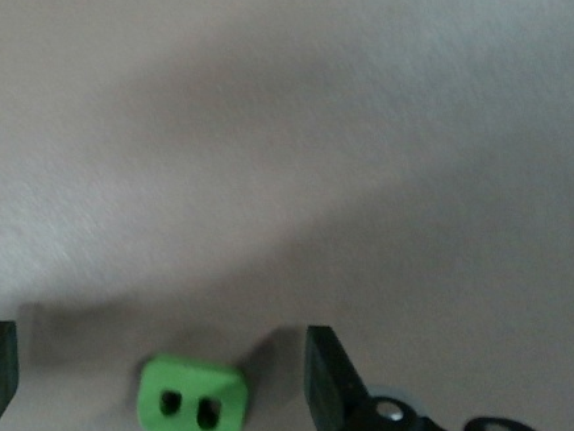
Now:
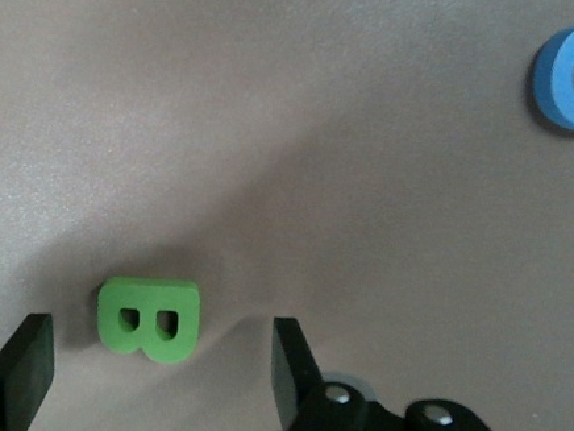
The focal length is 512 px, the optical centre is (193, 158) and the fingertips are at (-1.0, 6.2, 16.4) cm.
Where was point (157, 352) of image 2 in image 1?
out of view
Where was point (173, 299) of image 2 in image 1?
[217, 385]
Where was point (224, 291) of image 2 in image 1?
[271, 382]
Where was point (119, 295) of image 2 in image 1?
[161, 376]
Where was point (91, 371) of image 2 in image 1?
out of view
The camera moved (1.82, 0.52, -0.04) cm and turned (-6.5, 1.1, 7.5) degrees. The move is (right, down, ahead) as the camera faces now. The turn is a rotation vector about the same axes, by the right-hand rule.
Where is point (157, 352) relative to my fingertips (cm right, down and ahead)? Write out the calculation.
Same point in image 1: out of view, so can't triangulate
Depth ≈ 15.7 cm
Right of the camera = (x − centre x) × depth ÷ focal length = (157 − 193) × 15.7 ÷ 512 = -1.1 cm
Down from the camera = (y − centre y) × depth ÷ focal length = (352 − 158) × 15.7 ÷ 512 = 5.9 cm
From the fingertips = (right, down, depth) − fingertips = (-1.1, 5.9, 15.7) − (-1.0, 6.2, 16.4) = (-0.1, -0.3, -0.7) cm
Between the fingers? yes
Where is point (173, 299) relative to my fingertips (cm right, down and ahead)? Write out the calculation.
Same point in image 1: (217, 385)
Lens distortion: small
Without the rotation = (217, 385) rotated by (6.5, -1.1, -7.5) degrees = (231, 314)
Shift in x = 231 − 173 = 58 px
Pixels from centre = 231 − 193 = 38 px
Depth = (focal length × move right − pixels from centre × move ahead) ÷ shift = (512 × 1.82 − 38 × (-0.04)) ÷ 58 = (931.84 − (-1.52)) ÷ 58 = 933.36 ÷ 58 = 16.1 cm
Right of the camera = (x − centre x) × depth ÷ focal length = (173 − 193) × 16.1 ÷ 512 = -0.6 cm
Down from the camera = (y − centre y) × depth ÷ focal length = (299 − 158) × 16.1 ÷ 512 = 4.4 cm
From the fingertips = (right, down, depth) − fingertips = (-0.6, 4.4, 16.1) − (-1.0, 6.2, 16.4) = (0.4, -1.8, -0.3) cm
Between the fingers? maybe
